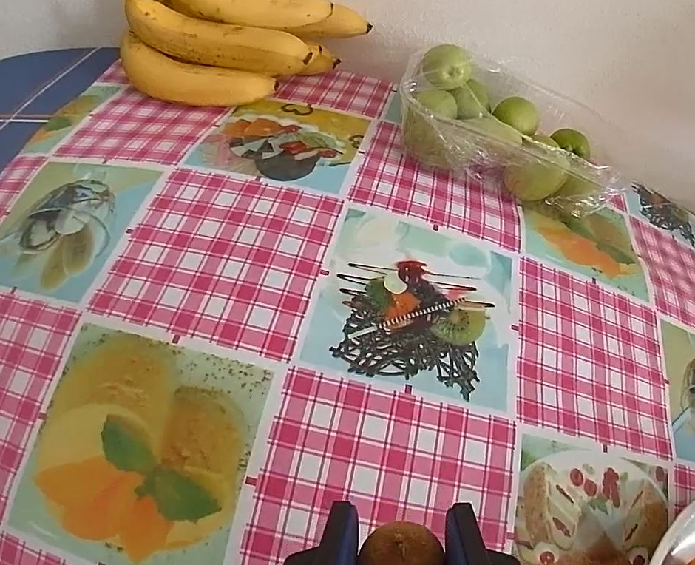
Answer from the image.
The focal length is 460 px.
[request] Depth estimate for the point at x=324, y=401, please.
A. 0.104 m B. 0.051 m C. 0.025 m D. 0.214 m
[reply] D. 0.214 m
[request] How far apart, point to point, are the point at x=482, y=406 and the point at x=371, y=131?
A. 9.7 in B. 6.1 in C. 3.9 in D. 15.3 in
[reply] A. 9.7 in
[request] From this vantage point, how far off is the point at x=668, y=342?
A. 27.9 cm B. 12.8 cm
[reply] A. 27.9 cm
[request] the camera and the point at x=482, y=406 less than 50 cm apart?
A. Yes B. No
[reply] A. Yes
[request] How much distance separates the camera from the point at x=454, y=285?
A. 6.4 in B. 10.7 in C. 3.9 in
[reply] B. 10.7 in
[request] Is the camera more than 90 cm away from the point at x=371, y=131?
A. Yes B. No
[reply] B. No
